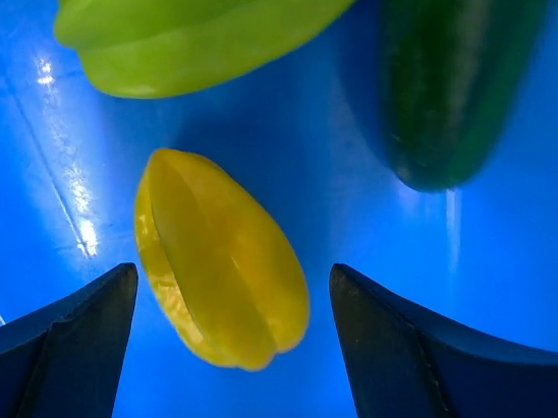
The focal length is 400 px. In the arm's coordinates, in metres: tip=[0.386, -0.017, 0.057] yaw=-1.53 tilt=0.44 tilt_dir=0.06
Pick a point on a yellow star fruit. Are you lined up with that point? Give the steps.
Yellow star fruit: at (217, 256)
Spot straight below the gripper: (231, 270)
Offset right in the picture ≈ -0.005 m
Offset up in the picture ≈ 0.009 m
Picture right, in the arm's axes = (cos(yaw), sin(yaw)) = (cos(-1.53), sin(-1.53)) = (0.041, -0.999)
Picture up, in the arm's axes = (-sin(yaw), cos(yaw)) = (0.999, 0.041)
Move = offset right × picture right + offset up × picture up = -0.005 × (0.041, -0.999) + 0.009 × (0.999, 0.041) = (0.009, 0.005) m
Target = tip + move = (0.386, -0.017) + (0.009, 0.005) = (0.395, -0.012) m
Length of the move = √(0.009² + 0.005²) = 0.010 m
Lined up (within 0.02 m)? 0.010 < 0.02, so yes
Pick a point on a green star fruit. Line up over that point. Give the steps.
Green star fruit: at (201, 21)
Spot straight below the gripper: (231, 270)
Offset right in the picture ≈ -0.007 m
Offset up in the picture ≈ 0.084 m
Picture right, in the arm's axes = (cos(yaw), sin(yaw)) = (cos(-1.53), sin(-1.53)) = (0.041, -0.999)
Picture up, in the arm's axes = (-sin(yaw), cos(yaw)) = (0.999, 0.041)
Move = offset right × picture right + offset up × picture up = -0.007 × (0.041, -0.999) + 0.084 × (0.999, 0.041) = (0.084, 0.010) m
Target = tip + move = (0.386, -0.017) + (0.084, 0.010) = (0.470, -0.007) m
Length of the move = √(0.084² + 0.010²) = 0.085 m
Lined up before moving (within 0.02 m)? 0.085 ≥ 0.02, so no
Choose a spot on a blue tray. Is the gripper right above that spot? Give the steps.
Blue tray: at (8, 155)
Spot straight below the gripper: (231, 270)
Offset right in the picture ≈ -0.099 m
Offset up in the picture ≈ 0.034 m
Picture right, in the arm's axes = (cos(yaw), sin(yaw)) = (cos(-1.53), sin(-1.53)) = (0.041, -0.999)
Picture up, in the arm's axes = (-sin(yaw), cos(yaw)) = (0.999, 0.041)
Move = offset right × picture right + offset up × picture up = -0.099 × (0.041, -0.999) + 0.034 × (0.999, 0.041) = (0.030, 0.100) m
Target = tip + move = (0.386, -0.017) + (0.030, 0.100) = (0.416, 0.083) m
Length of the move = √(0.030² + 0.100²) = 0.104 m
Lined up (within 0.02 m)? 0.104 ≥ 0.02, so no
